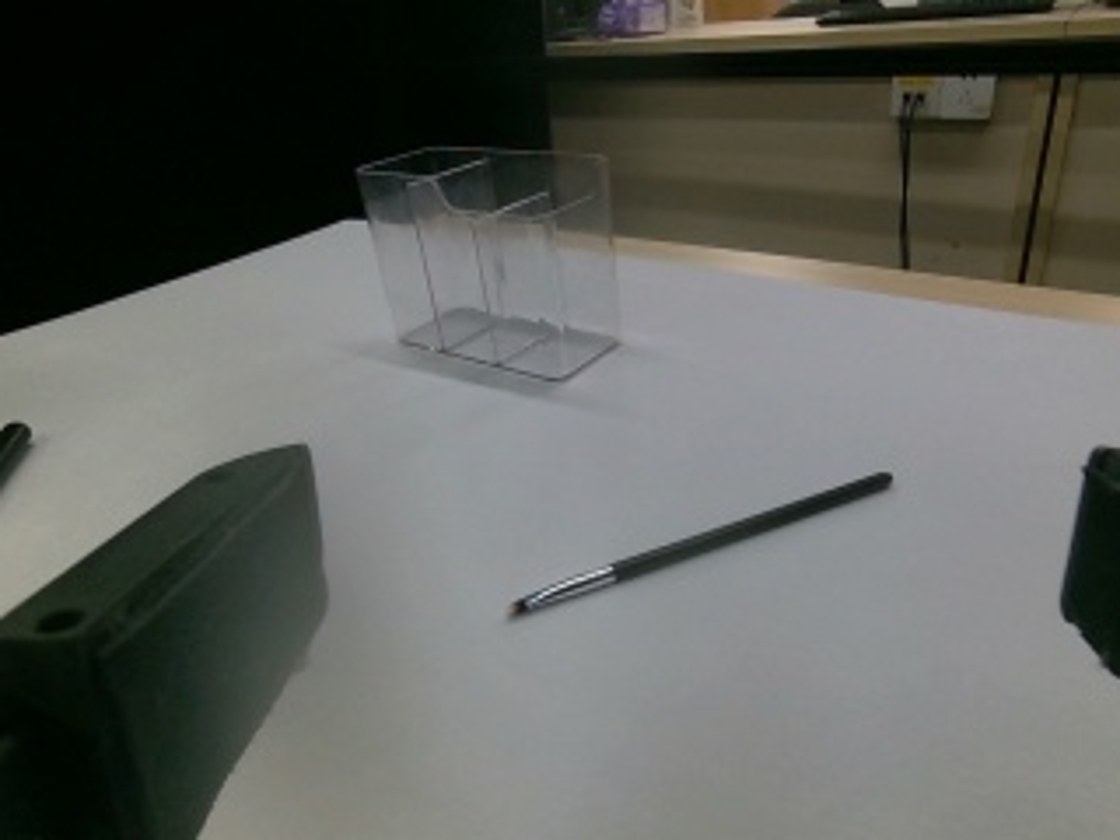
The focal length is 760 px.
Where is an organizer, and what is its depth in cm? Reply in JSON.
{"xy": [491, 218], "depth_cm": 35.6}
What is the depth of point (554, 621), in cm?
24.3
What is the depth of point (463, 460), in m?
0.332
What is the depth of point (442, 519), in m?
0.296
